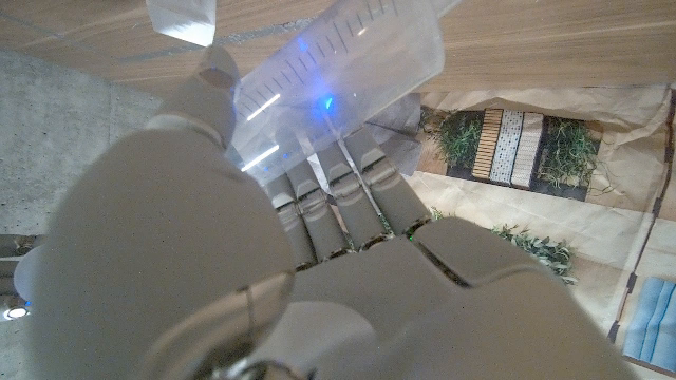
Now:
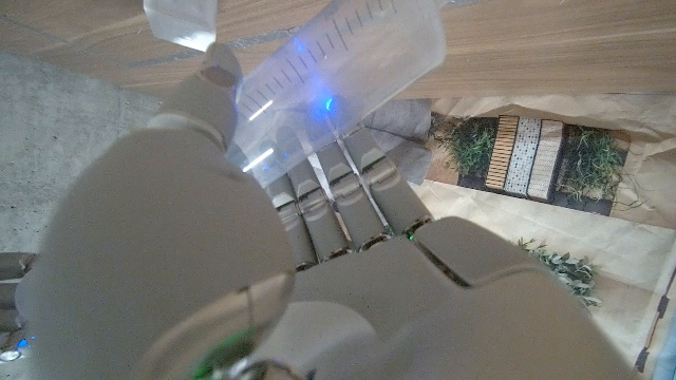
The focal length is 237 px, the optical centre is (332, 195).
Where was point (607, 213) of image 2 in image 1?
[583, 199]
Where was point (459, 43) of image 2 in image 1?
[446, 39]
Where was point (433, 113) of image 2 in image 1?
[423, 107]
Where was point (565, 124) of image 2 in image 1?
[545, 115]
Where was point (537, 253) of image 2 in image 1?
[520, 238]
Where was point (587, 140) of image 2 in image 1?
[565, 131]
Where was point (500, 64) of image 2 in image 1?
[484, 59]
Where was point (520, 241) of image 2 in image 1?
[504, 227]
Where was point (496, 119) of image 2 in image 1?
[482, 112]
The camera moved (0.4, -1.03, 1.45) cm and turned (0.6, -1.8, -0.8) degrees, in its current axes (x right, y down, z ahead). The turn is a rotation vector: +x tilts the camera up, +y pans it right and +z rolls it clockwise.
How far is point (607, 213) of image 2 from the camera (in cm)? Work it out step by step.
Match in image 1: (583, 199)
Lens distortion: small
With the camera's turn undone = (583, 199) rotated by (-0.6, 1.8, 0.8) degrees = (599, 205)
Disparity in x = 599 - 607 = -8 px, too small to triangulate
Depth by eye ≈ 35.3 cm
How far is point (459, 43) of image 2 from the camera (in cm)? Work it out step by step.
Match in image 1: (446, 39)
Lens distortion: small, but non-square pixels can throw off triangulation
Depth by eye ≈ 28.1 cm
